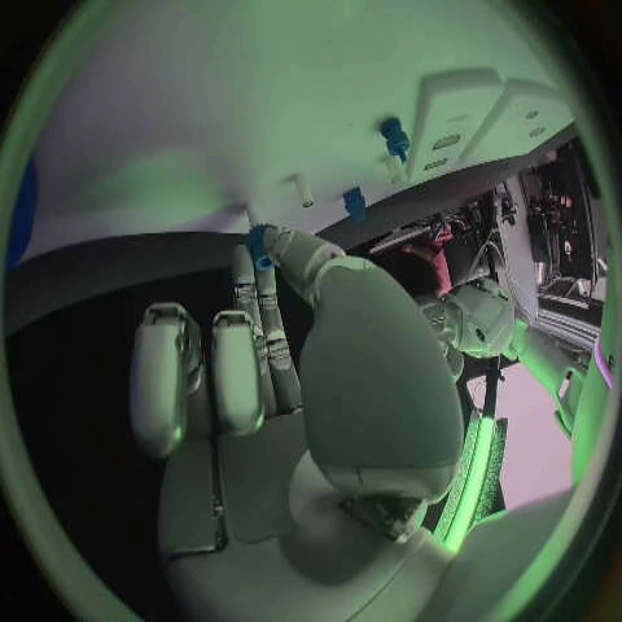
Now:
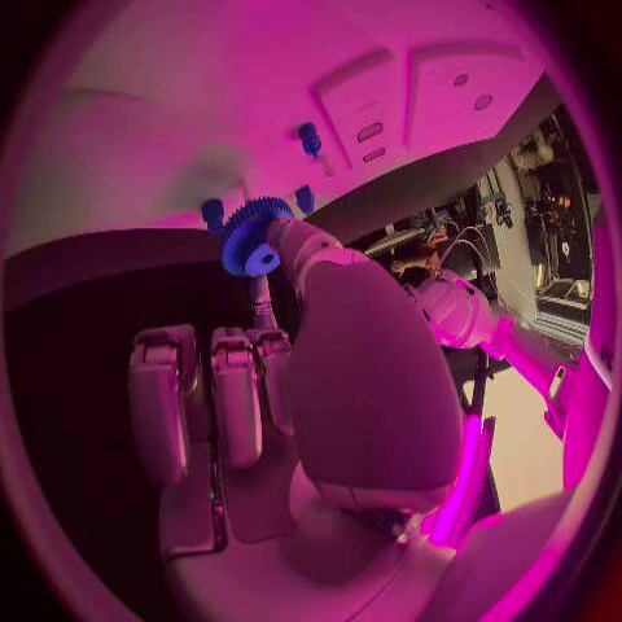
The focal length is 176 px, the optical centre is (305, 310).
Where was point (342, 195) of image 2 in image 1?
[383, 199]
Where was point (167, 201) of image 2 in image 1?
[193, 194]
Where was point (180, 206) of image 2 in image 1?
[210, 203]
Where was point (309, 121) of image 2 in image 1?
[402, 116]
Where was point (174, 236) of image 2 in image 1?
[193, 243]
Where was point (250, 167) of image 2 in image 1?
[316, 159]
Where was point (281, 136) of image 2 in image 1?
[365, 130]
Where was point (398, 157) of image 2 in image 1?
[450, 167]
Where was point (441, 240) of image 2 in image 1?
[446, 238]
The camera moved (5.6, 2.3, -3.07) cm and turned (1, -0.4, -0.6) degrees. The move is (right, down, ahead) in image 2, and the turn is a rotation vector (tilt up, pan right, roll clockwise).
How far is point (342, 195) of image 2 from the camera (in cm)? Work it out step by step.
Match in image 1: (383, 199)
Lens distortion: too large to triangulate
Depth by eye ~ 24.8 cm
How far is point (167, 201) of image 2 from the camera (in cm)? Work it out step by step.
Match in image 1: (193, 194)
Lens distortion: too large to triangulate
Depth by eye ~ 11.3 cm
